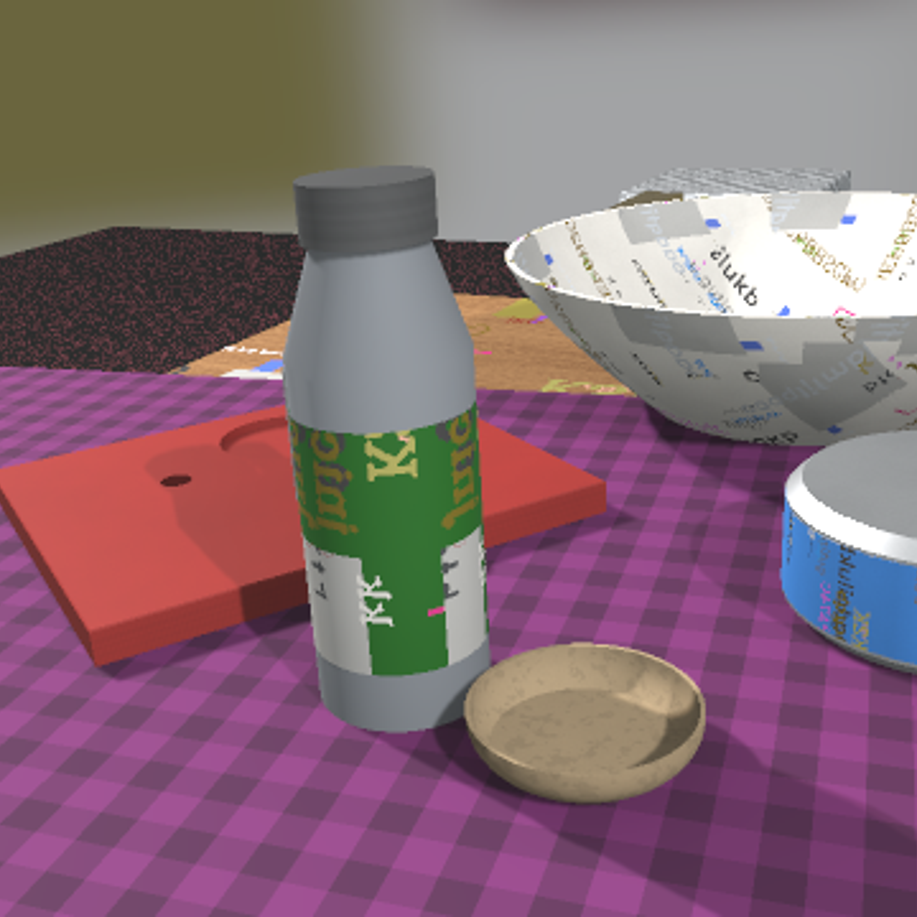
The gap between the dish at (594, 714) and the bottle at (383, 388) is 0.5 centimeters.
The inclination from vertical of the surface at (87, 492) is 90 degrees.
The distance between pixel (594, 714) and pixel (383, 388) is 9.1 centimeters.
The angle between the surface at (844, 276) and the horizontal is 45 degrees.
